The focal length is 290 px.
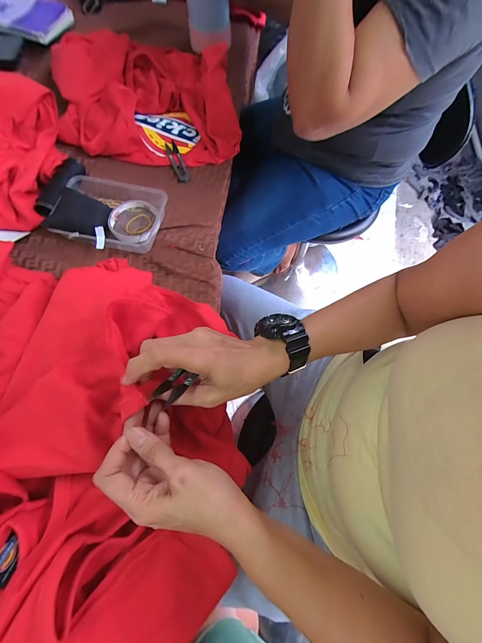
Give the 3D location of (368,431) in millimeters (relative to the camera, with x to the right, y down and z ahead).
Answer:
(143, 123, 322)

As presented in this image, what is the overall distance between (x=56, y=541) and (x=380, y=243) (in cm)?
140.2

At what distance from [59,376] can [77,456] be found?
3.20 inches

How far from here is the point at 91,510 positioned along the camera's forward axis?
277 millimetres

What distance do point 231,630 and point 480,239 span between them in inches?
26.53

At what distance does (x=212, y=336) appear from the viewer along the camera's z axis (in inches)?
10.80

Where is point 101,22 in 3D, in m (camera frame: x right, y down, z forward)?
(-0.339, -0.727, 0.698)

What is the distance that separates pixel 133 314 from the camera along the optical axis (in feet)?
1.130

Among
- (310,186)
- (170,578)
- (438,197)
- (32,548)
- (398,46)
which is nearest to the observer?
(32,548)

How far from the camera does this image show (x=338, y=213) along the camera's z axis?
0.660 meters

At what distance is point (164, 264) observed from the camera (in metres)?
0.476

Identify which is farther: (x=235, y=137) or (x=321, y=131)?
(x=235, y=137)

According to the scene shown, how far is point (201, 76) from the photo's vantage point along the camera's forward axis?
595 mm

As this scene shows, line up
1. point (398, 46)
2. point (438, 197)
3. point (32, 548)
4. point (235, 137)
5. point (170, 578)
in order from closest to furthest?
point (32, 548)
point (170, 578)
point (398, 46)
point (235, 137)
point (438, 197)

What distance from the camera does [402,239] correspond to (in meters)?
1.279

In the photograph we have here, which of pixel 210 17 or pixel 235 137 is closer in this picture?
pixel 235 137

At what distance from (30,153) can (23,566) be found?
596mm

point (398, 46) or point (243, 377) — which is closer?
point (243, 377)

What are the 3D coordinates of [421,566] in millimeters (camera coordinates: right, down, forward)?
(133, 179, 211)

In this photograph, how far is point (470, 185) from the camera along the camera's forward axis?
4.440 feet

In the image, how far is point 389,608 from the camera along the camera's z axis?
24.5 centimetres

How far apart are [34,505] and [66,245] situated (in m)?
0.379

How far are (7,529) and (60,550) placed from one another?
0.193 feet
